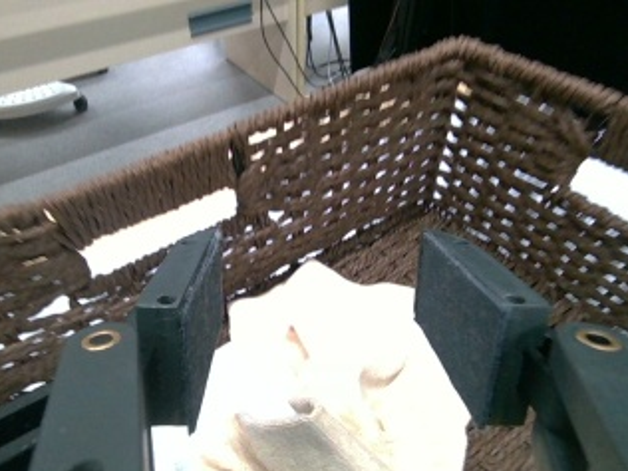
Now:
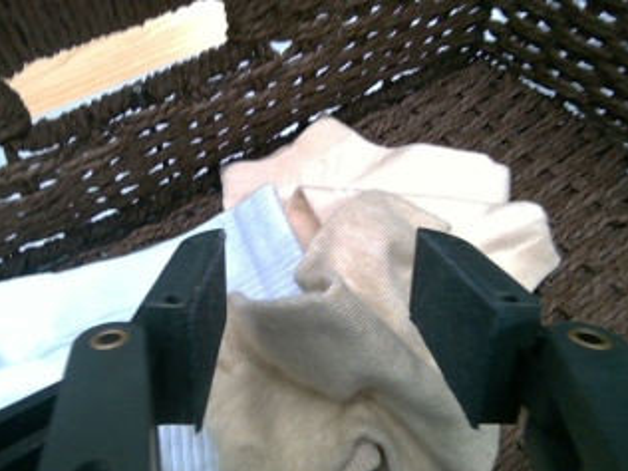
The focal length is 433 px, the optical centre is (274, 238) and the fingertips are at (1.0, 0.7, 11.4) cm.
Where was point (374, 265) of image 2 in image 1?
[349, 388]
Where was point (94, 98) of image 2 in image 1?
[137, 258]
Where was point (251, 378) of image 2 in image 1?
out of view
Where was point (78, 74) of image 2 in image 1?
[129, 243]
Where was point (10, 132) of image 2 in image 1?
[77, 286]
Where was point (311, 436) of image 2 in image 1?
out of view
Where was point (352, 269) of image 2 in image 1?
[332, 392]
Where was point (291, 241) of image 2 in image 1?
[285, 367]
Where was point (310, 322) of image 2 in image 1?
[300, 436]
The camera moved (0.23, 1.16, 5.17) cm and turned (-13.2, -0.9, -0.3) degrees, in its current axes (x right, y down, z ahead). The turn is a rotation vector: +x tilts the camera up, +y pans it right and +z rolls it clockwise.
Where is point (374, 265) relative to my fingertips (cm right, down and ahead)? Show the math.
In image 1: (349, 388)
Lens distortion: small
With the camera's turn undone = (349, 388) rotated by (13.2, 0.9, 0.3) degrees = (352, 283)
Shift in x = 352 − 374 = -22 px
Pixels from centre = 352 − 274 = 78 px
Depth = (focal length × move right − pixels from centre × move ahead) ÷ shift = (433 × 0.23 − 78 × 5.17) ÷ (-22) = (99.59 − 403.26) ÷ (-22) = -303.67 ÷ (-22) = 13.8 cm
Right of the camera = (x − centre x) × depth ÷ focal length = (374 − 274) × 13.8 ÷ 433 = 3.2 cm
Down from the camera = (y − centre y) × depth ÷ focal length = (265 − 238) × 13.8 ÷ 433 = 0.9 cm
From the fingertips = (right, down, depth) − fingertips = (3.2, 0.9, 13.8) − (1.0, 0.7, 11.4) = (2.2, 0.2, 2.4) cm
Is that point where the fingertips would close? no
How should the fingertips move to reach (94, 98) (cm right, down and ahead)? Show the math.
In image 1: (137, 258)
Lens distortion: small
With the camera's turn undone = (137, 258) rotated by (13.2, 0.9, 0.3) degrees = (142, 157)
Shift in y = 157 − 98 = 59 px
Pixels from centre = 157 − 238 = -81 px
Depth = (focal length × move down − pixels from centre × move ahead) ÷ shift = (433 × 1.16 − (-81) × 5.17) ÷ 59 = (502.28 − (-418.77)) ÷ 59 = 921.05 ÷ 59 = 15.6 cm
Right of the camera = (x − centre x) × depth ÷ focal length = (94 − 274) × 15.6 ÷ 433 = -6.5 cm
Down from the camera = (y − centre y) × depth ÷ focal length = (98 − 238) × 15.6 ÷ 433 = -5.0 cm
From the fingertips = (right, down, depth) − fingertips = (-6.5, -5.0, 15.6) − (1.0, 0.7, 11.4) = (-7.5, -5.7, 4.2) cm
Is that point where the fingertips would close? no
